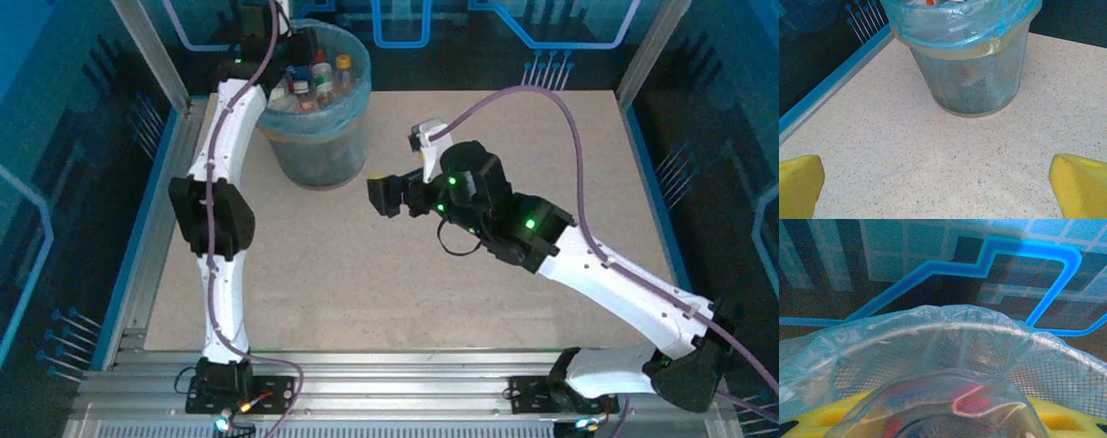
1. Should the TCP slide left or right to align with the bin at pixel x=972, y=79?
Right, judging by the image.
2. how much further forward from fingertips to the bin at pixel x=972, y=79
11.3 inches more.
